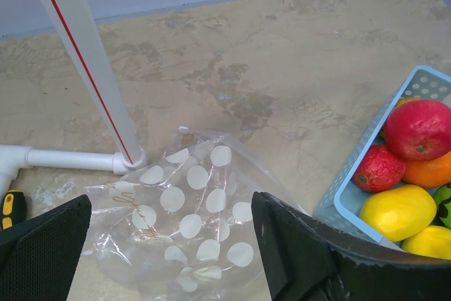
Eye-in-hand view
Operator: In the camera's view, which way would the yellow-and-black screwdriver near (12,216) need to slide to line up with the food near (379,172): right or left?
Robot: right
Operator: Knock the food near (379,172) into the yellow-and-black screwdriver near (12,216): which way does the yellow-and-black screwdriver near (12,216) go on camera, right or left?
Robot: left
